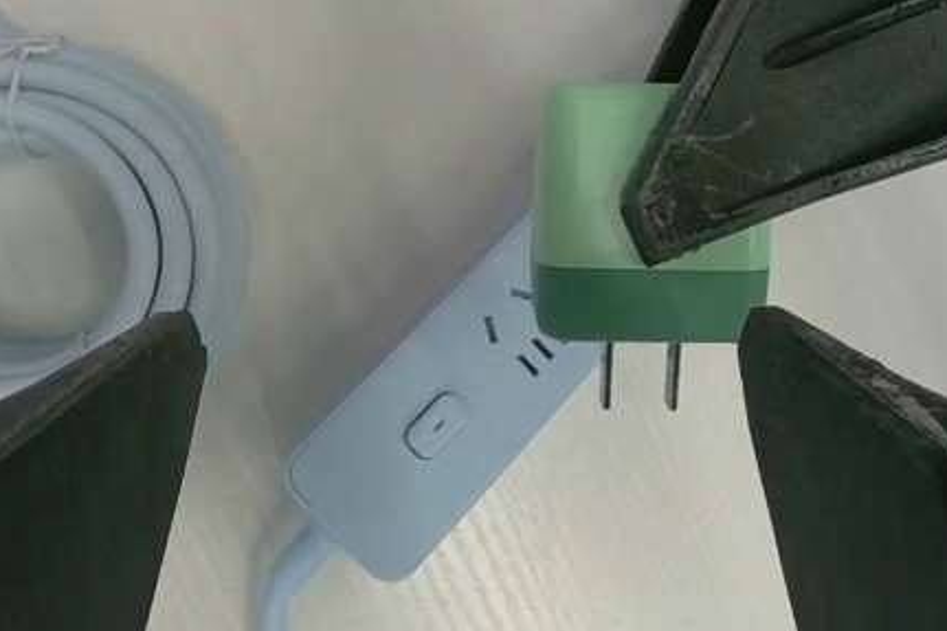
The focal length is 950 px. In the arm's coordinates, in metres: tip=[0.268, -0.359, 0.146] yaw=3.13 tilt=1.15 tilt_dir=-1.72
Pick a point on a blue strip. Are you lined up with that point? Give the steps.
Blue strip: at (460, 396)
Going straight down, the gripper lands at: (337, 385)
Error right in the picture: about 0.028 m
Error up in the picture: about -0.005 m
Picture right, in the arm's axes = (cos(yaw), sin(yaw)) = (cos(3.13), sin(3.13)) = (-1.000, 0.012)
Picture up, in the arm's axes = (-sin(yaw), cos(yaw)) = (-0.012, -1.000)
Move = error right * picture right + error up * picture up = 0.028 * (-1.000, 0.012) + (-0.005) * (-0.012, -1.000) = (-0.028, 0.005) m
New position = tip + move = (0.268, -0.359) + (-0.028, 0.005) = (0.240, -0.354) m
Length of the move = sqrt((-0.028)^2 + 0.005^2) = 0.028 m
Lined up (within 0.02 m)? 0.028 >= 0.02, so no
